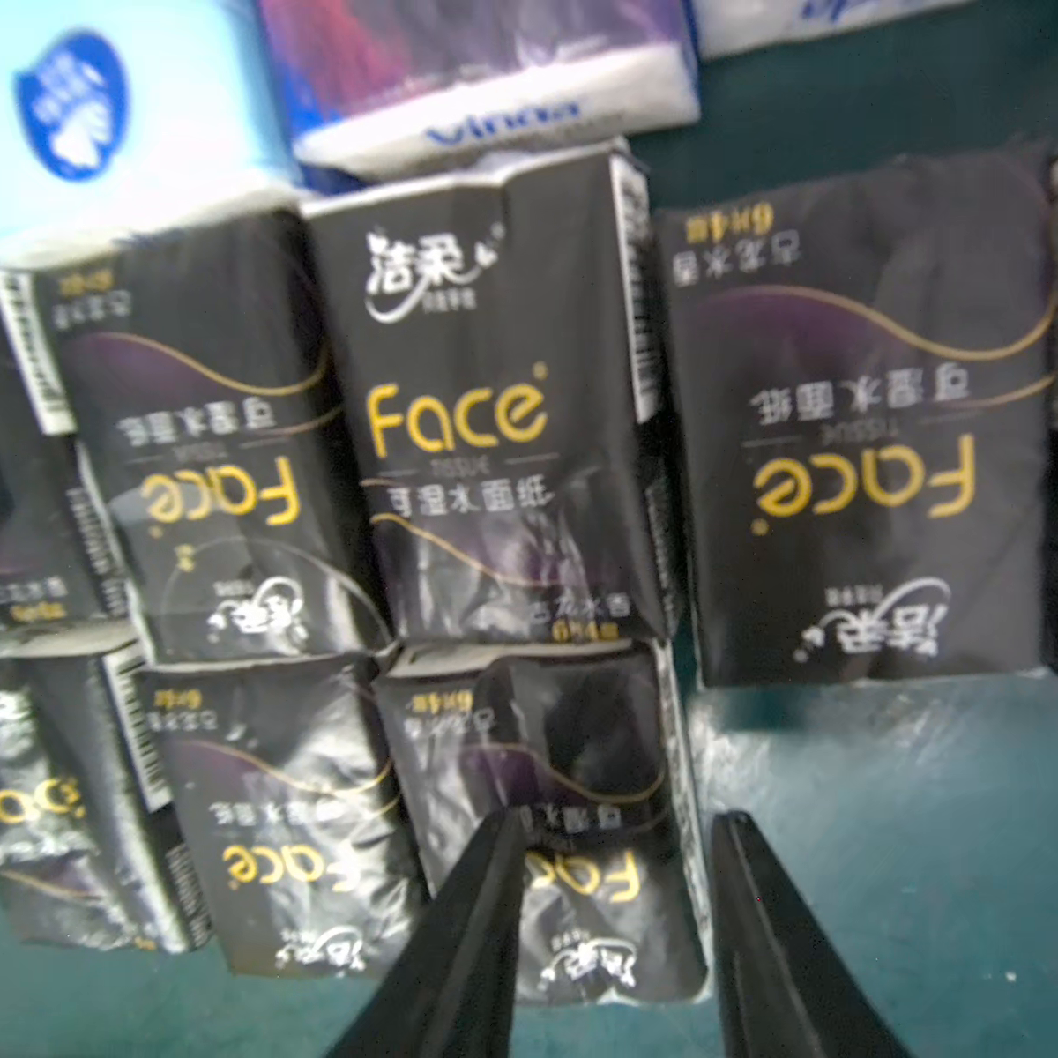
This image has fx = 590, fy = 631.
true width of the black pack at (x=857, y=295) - 44 mm
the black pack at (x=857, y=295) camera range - 71 mm
